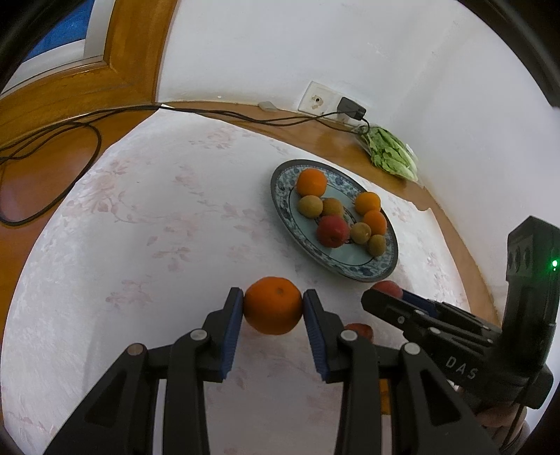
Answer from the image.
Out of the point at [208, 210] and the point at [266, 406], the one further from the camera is the point at [208, 210].
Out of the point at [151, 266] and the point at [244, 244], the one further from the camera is the point at [244, 244].
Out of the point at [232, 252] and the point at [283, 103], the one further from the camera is the point at [283, 103].
